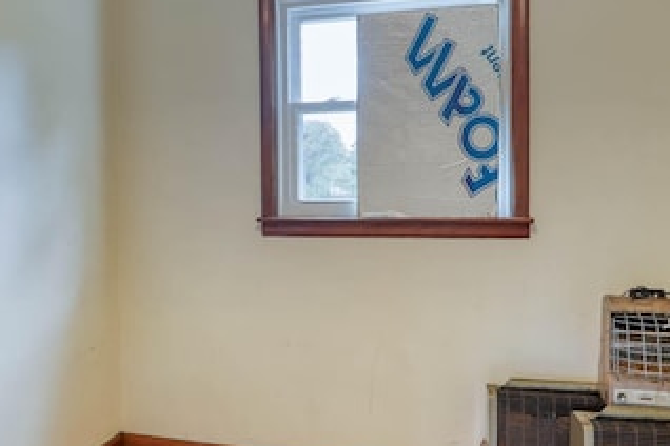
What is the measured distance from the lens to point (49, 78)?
218cm

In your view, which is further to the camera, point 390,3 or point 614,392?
point 390,3

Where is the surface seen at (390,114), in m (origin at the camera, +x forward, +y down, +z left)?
(2.44, -0.43, -0.20)

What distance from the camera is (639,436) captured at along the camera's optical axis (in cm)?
200

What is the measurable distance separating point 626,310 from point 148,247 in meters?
1.86

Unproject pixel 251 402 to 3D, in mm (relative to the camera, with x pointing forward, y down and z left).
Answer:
(2624, 777, 373)

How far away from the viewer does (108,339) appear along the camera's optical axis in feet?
8.60

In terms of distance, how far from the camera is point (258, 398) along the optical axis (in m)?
2.62

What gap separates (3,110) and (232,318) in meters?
1.26

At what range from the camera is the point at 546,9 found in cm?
234

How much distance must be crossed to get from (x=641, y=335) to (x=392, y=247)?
869 mm

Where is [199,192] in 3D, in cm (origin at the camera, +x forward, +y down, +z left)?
(261, -13, 61)

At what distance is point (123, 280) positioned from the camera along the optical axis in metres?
2.69

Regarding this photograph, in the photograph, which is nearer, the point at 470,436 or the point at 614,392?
the point at 614,392

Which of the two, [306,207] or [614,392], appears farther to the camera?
[306,207]

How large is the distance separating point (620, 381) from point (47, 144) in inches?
84.0

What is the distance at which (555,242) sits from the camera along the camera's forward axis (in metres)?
2.39

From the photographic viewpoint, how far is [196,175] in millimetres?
2601

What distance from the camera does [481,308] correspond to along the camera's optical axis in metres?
2.44

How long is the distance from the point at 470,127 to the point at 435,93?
0.19m

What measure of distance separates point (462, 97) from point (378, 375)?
3.76 feet
